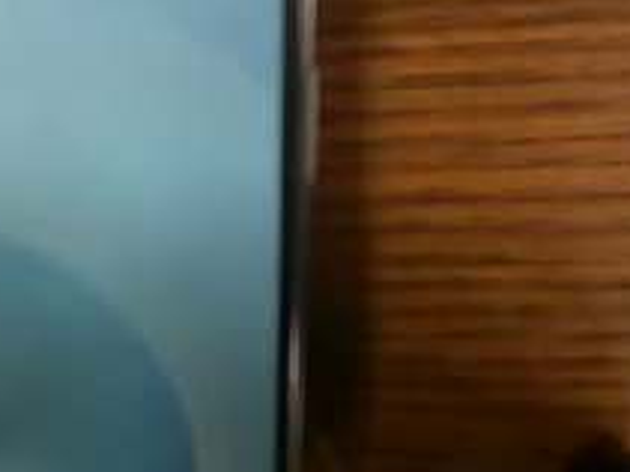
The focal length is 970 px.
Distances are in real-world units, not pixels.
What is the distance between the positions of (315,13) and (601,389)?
47mm

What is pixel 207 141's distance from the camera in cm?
8.4

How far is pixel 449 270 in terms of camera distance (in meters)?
0.096

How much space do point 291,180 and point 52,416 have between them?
0.108ft

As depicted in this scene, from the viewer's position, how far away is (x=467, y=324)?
0.099 metres

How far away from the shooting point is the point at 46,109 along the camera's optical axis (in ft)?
0.268

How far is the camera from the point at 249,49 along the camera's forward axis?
0.082 m

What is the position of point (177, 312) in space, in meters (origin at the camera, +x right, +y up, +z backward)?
(-0.013, -0.007, -0.090)

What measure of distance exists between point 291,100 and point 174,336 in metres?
0.025

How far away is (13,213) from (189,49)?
0.072ft

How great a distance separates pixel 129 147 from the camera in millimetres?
84

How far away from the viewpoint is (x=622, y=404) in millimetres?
103

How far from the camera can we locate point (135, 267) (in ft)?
0.289

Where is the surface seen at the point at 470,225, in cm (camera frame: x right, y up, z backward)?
(1.4, 0.1, -9.5)

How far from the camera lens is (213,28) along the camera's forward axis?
0.081 m

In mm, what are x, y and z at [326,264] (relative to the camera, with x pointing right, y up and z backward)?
(1, -3, -95)
